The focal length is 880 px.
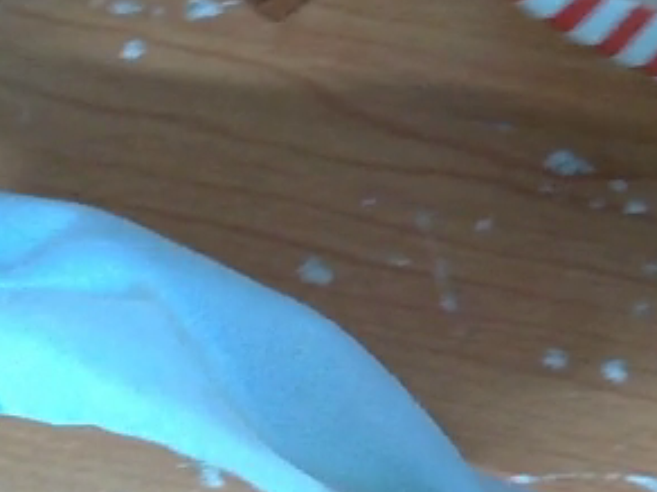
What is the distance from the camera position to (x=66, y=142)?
0.637 ft

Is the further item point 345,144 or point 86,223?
point 345,144

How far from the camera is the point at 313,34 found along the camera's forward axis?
18.7cm

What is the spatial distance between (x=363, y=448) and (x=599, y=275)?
0.09m

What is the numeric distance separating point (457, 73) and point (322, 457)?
105mm

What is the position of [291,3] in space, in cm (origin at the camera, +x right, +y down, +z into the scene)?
(-0.7, -4.9, 18.4)

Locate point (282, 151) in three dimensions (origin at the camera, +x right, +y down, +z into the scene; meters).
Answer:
(-0.009, -0.019, 0.187)

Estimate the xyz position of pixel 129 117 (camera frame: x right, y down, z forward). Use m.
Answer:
(-0.040, -0.026, 0.192)

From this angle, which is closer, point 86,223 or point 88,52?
point 86,223

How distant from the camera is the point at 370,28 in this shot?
0.609 ft

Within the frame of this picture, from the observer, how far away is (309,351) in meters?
0.11

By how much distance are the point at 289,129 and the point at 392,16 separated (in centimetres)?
3.2

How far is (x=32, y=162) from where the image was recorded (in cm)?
19.5

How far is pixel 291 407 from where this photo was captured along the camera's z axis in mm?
103

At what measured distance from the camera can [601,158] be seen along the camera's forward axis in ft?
0.58

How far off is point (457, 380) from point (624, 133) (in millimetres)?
61

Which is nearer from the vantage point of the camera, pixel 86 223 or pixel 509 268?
pixel 86 223

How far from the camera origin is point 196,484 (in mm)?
185

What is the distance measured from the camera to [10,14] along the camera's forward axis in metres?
0.20

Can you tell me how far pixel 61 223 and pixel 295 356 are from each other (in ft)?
0.17

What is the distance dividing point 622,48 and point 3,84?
0.422 ft
